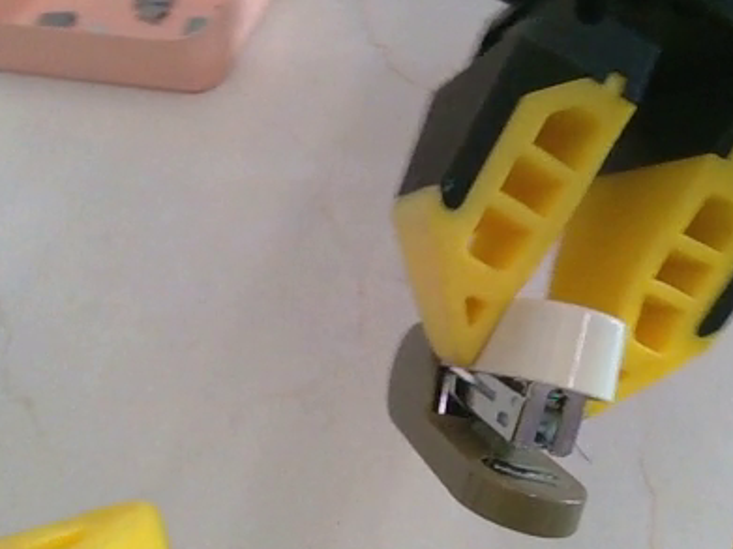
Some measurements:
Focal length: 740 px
Measured from the camera, the farther of the stapler at (510, 413) and the point at (77, 370) is the point at (77, 370).
Of the tray at (102, 45) and the point at (30, 379), the more remote from the camera is the tray at (102, 45).
Along the camera's viewing axis, the point at (330, 400) is 324 mm out.
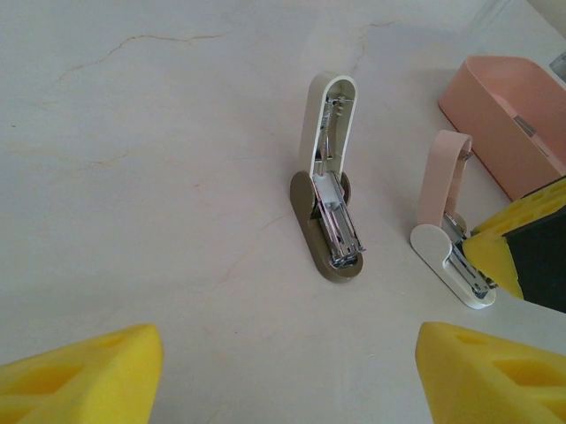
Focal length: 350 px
Measured from the camera, the farther of the point at (355, 192) and the point at (33, 106) is the point at (355, 192).
Of the point at (183, 228) and the point at (26, 305), the more remote from the camera is the point at (183, 228).
Along the camera's viewing axis, the point at (358, 310) is 189 mm out.
